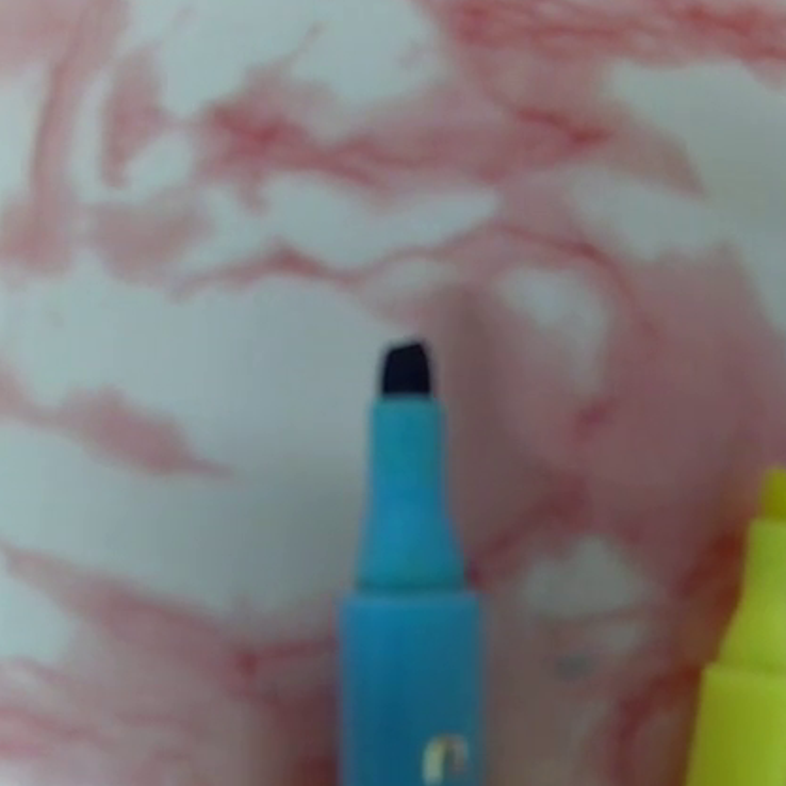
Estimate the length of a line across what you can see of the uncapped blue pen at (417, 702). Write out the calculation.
Physical size ≈ 1.5 cm
Endpoints: (340, 702), (483, 702)
Apparent size = 483 − 340 = 143 px
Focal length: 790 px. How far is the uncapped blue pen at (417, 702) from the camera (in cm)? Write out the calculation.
Depth = focal length × physical size ÷ apparent size = 790 × 1.5 ÷ 143 = 8.3 cm
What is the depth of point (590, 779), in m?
0.099
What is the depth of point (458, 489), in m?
0.100
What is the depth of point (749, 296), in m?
0.106
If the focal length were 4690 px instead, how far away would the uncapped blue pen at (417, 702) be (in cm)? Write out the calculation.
Depth = focal length × physical size ÷ apparent size = 4690 × 1.5 ÷ 143 = 49.2 cm
